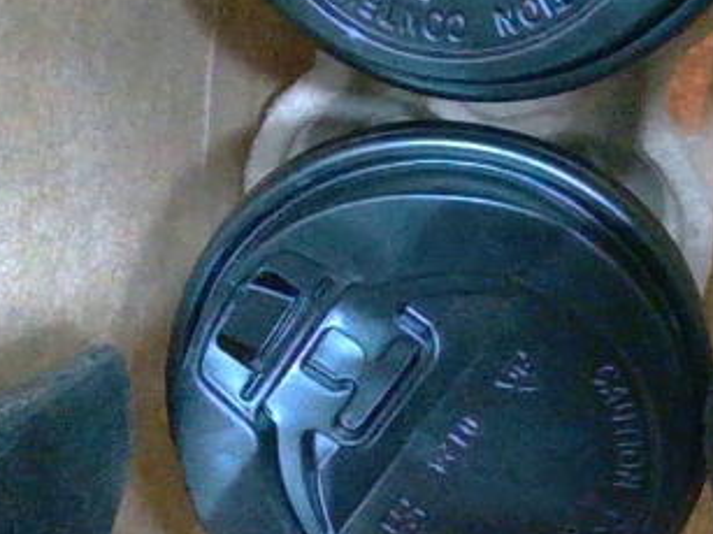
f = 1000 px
The point at 416,449 has a depth from the camera of 6 inches.
The point at 435,428 is at a depth of 6 inches.
Looking at the point at 560,10 and the point at 254,495, the camera sits closer to the point at 560,10.
The point at 591,217 appears at a camera distance of 5 inches.
The depth of the point at 454,279 is 6 inches.
